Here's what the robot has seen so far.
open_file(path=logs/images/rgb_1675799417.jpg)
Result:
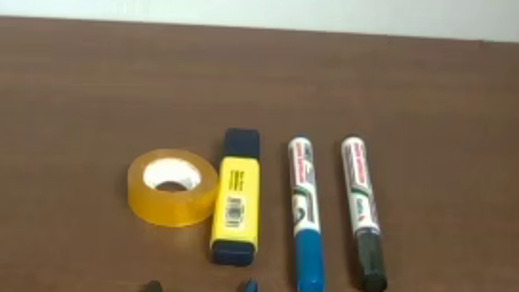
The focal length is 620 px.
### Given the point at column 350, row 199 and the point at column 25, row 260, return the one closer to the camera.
The point at column 25, row 260 is the nearer one.

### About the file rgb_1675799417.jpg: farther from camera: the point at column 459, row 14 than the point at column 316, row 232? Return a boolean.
true

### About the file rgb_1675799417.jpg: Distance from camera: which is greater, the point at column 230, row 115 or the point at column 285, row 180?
The point at column 230, row 115 is deeper.

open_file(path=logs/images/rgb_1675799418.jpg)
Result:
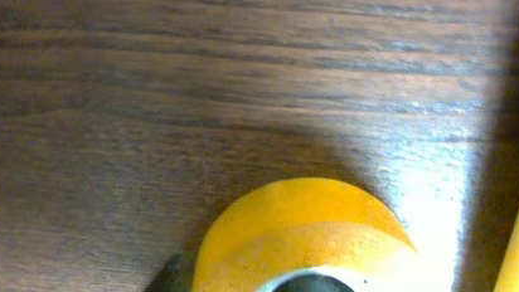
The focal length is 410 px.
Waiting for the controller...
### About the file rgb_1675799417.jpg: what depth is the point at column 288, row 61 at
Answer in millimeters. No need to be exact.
Looks like 568mm.

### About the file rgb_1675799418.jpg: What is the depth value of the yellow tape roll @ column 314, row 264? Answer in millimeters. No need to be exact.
75mm from the camera.

